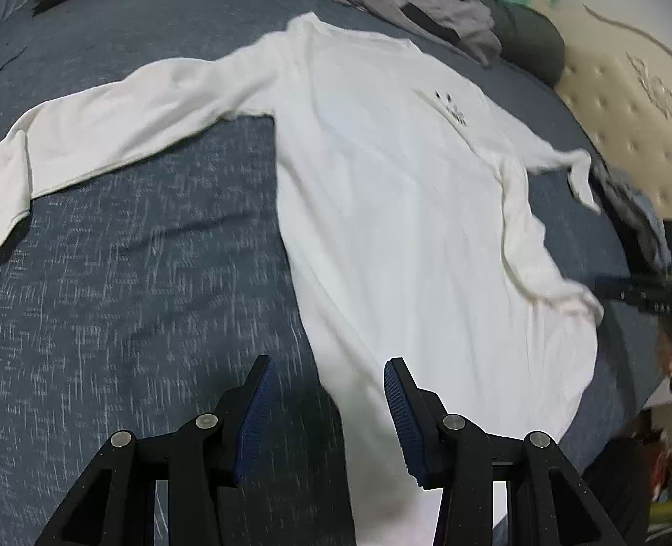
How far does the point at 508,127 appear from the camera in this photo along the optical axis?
41.5 cm

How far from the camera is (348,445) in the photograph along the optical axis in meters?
0.15

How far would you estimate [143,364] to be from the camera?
0.439 feet

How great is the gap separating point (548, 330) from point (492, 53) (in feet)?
2.45

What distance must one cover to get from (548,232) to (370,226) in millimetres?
301

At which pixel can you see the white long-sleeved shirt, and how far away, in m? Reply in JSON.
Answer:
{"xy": [391, 205], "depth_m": 0.231}

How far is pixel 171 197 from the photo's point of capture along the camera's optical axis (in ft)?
0.58

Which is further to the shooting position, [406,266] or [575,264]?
[575,264]

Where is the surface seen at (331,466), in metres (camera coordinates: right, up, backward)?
(-0.002, -0.108, -0.144)

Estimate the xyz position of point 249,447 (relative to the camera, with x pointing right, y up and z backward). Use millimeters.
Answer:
(-24, -49, -72)

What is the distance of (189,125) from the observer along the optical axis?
19.2cm

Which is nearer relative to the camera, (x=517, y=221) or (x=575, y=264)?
(x=517, y=221)

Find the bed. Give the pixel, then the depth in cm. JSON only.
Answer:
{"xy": [108, 317], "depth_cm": 13.5}

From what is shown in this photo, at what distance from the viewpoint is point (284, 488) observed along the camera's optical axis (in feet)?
0.43

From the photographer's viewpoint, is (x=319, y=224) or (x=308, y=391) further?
(x=319, y=224)

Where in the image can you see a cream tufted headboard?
(636,96)

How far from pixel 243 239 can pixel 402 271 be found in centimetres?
11.1

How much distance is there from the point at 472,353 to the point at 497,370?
31mm

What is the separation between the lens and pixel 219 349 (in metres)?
0.15

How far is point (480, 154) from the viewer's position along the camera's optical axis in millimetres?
314
